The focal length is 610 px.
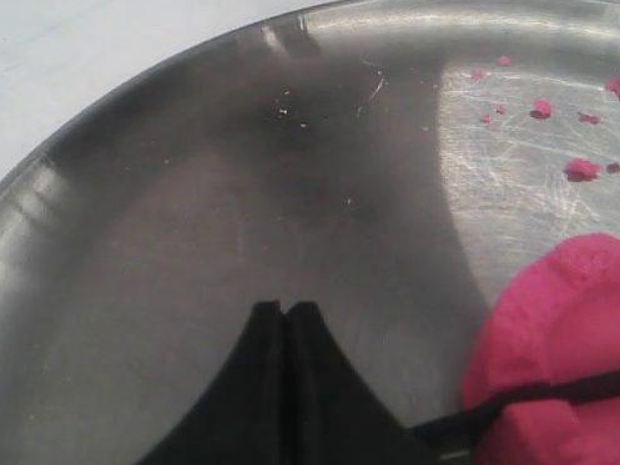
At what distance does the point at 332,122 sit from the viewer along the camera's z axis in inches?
7.79

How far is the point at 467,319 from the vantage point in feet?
0.492

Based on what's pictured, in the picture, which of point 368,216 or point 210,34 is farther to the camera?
point 210,34

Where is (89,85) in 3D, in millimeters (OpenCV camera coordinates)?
(-82, -55, 223)

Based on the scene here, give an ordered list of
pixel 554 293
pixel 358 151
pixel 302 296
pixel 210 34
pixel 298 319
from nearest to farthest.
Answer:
pixel 298 319 < pixel 554 293 < pixel 302 296 < pixel 358 151 < pixel 210 34

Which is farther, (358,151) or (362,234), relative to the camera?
(358,151)

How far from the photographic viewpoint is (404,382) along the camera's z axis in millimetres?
141

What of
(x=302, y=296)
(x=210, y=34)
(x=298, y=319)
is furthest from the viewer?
(x=210, y=34)

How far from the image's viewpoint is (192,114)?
7.58 inches

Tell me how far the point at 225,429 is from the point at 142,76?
0.140m

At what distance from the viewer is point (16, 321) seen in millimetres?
149

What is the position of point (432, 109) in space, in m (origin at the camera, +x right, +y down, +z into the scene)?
(0.040, -0.040, 0.200)

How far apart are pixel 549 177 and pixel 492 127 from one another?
25 millimetres

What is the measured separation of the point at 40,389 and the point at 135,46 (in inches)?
5.73

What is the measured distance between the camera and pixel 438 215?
0.172 meters

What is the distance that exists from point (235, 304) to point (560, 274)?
7.5 centimetres

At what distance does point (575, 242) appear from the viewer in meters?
0.136

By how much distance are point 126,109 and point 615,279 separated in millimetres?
137

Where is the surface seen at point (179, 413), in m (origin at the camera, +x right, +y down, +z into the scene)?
(-0.029, 0.040, 0.139)

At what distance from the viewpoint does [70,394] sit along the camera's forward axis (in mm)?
143

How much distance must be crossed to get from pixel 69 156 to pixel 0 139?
0.174 ft

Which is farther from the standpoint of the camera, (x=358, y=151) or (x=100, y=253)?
(x=358, y=151)

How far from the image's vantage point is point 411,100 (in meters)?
0.203
